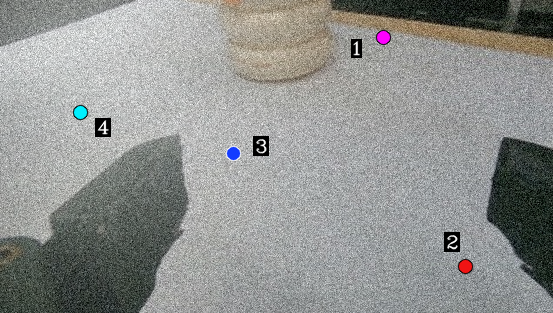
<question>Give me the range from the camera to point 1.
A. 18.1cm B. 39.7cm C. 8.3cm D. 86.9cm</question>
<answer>B</answer>
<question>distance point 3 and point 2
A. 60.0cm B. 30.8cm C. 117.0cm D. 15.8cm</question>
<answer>D</answer>
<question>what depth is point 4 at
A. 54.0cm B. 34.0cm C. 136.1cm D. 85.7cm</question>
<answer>B</answer>
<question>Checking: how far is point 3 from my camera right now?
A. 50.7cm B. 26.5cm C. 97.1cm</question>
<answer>B</answer>
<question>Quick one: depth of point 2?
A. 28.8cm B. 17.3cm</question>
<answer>B</answer>
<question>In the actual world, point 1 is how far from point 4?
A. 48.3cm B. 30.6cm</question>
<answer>B</answer>
